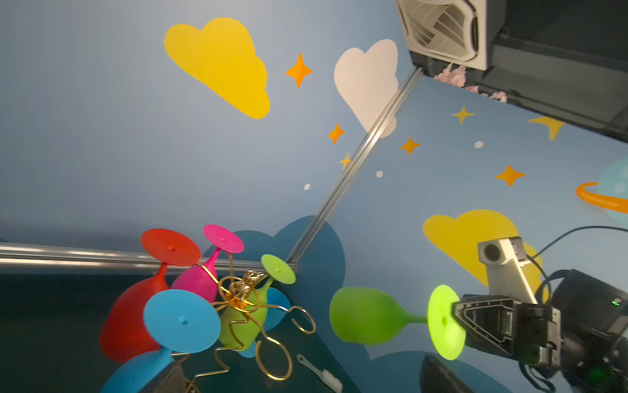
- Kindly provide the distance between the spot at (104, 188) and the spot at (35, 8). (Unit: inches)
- Around 10.3 inches, point to point.
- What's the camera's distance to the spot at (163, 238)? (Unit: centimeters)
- Around 31.5 centimeters.
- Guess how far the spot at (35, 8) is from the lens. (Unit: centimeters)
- Roughly 33.8 centimeters from the viewpoint.
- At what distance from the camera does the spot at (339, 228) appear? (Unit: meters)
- The depth is 0.989 meters.
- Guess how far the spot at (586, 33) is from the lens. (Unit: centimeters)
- I'd say 246.4 centimeters.
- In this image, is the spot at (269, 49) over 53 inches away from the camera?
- No.
